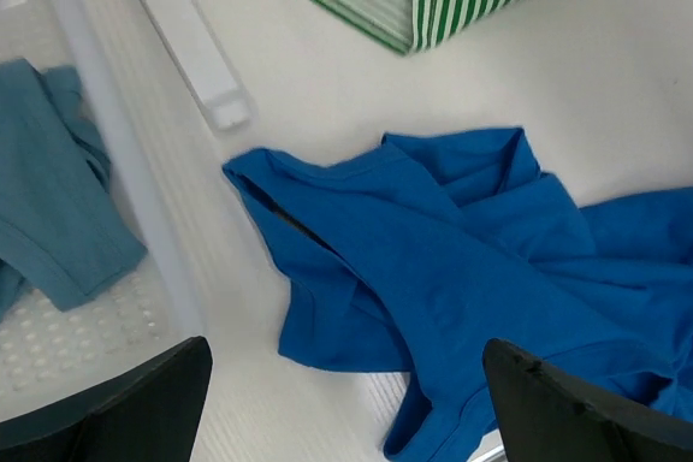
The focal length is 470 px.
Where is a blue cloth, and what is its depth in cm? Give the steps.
Pixel: (48, 229)
Opposite edges: (57, 69), (57, 306)
Size in the image = 306 - 69 = 237 px
True size: about 15.1 cm
Depth = focal length * true size / size in the image = 470 * 15.1 / 237 = 29.9 cm
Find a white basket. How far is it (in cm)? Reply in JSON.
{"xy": [46, 354], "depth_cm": 31.8}
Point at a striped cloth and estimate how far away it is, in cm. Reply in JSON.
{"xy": [407, 24], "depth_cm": 36.5}
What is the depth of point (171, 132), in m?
0.341
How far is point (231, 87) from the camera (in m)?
0.329
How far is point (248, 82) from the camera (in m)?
0.350
